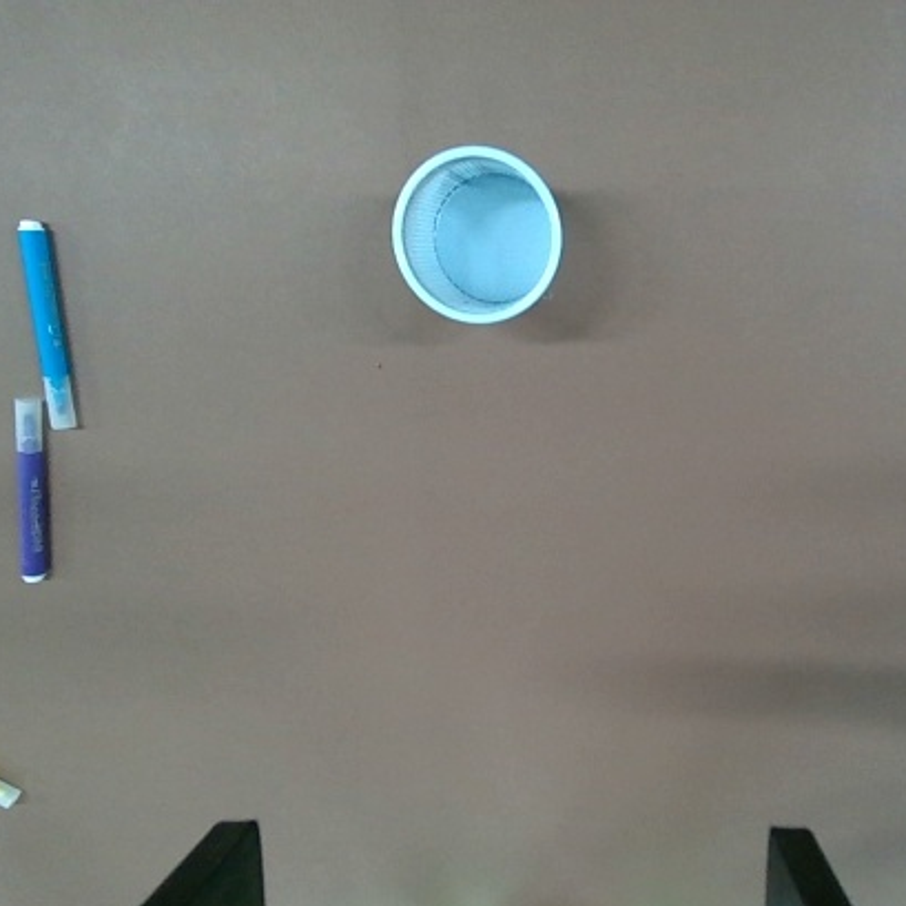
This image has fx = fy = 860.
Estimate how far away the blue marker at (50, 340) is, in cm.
54.5
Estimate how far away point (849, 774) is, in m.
0.665
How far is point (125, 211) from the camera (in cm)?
54.1
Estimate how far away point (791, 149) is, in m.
0.525
